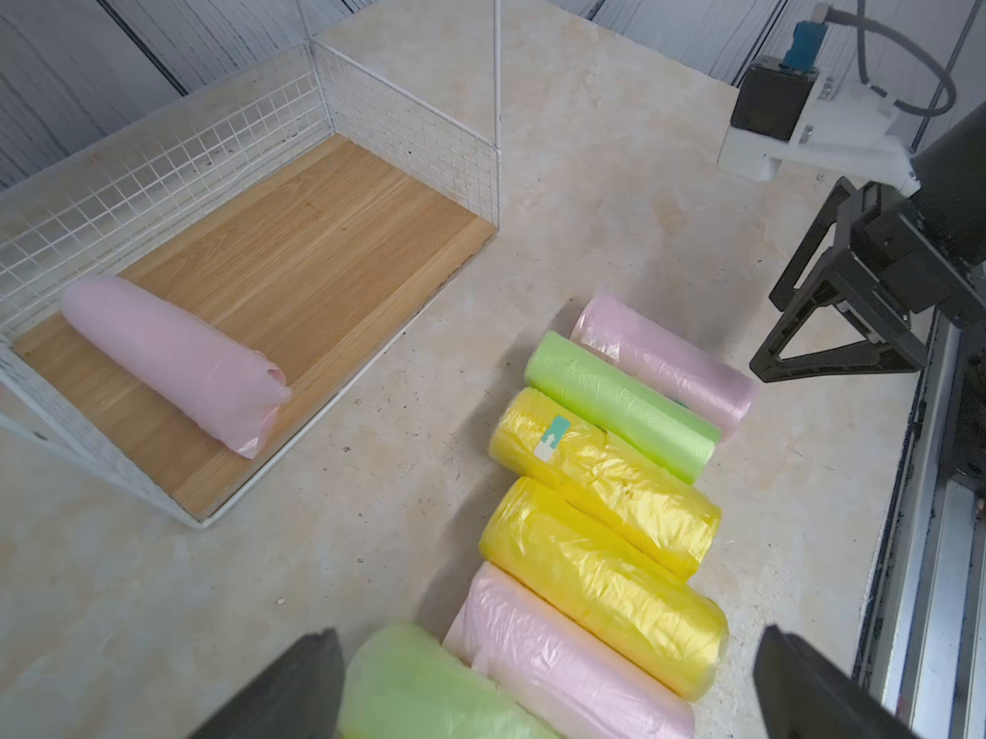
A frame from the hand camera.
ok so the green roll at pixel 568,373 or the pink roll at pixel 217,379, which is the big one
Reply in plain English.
Judging true size, the larger of the green roll at pixel 568,373 and the pink roll at pixel 217,379 is the pink roll.
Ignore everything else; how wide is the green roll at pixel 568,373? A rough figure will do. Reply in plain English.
Measured across, the green roll at pixel 568,373 comes to 3 centimeters.
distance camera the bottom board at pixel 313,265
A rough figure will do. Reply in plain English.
The camera depth at the bottom board at pixel 313,265 is 35 centimeters.
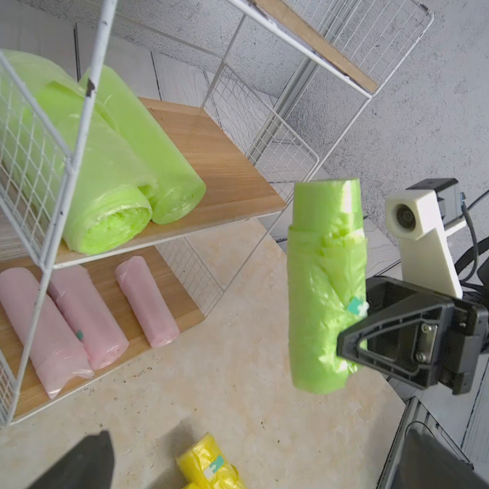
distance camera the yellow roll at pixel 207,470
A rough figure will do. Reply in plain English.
The camera depth at the yellow roll at pixel 207,470 is 36 centimeters.
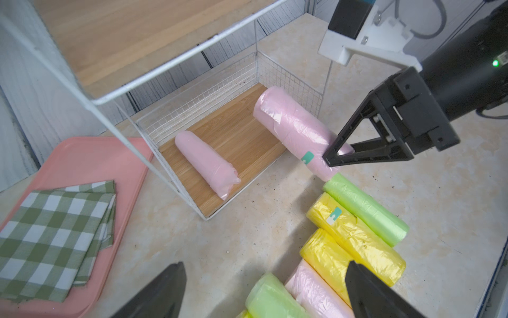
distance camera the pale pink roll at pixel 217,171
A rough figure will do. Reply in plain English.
The camera depth at the pale pink roll at pixel 217,171 is 29 centimeters.
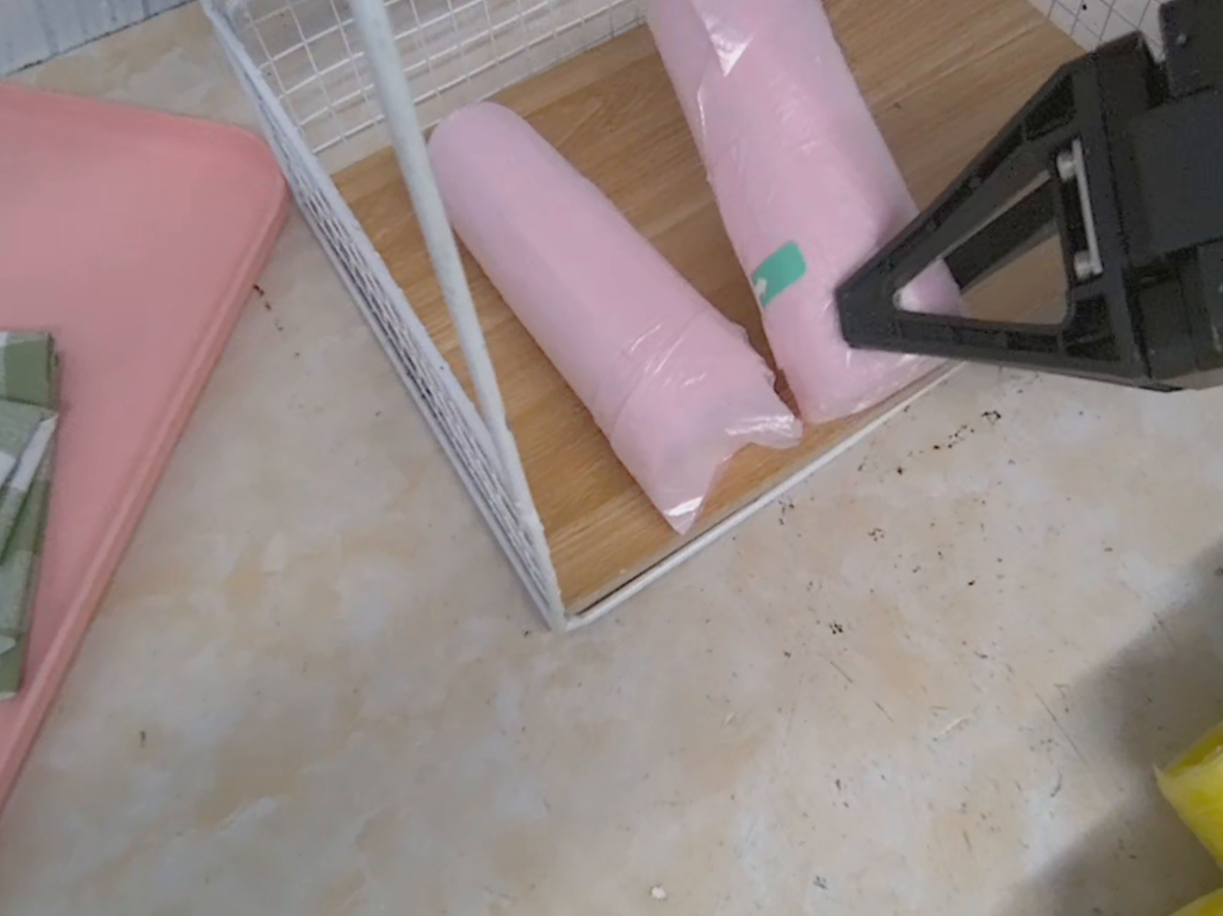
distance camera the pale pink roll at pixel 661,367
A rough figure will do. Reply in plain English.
The camera depth at the pale pink roll at pixel 661,367 is 26 centimeters.
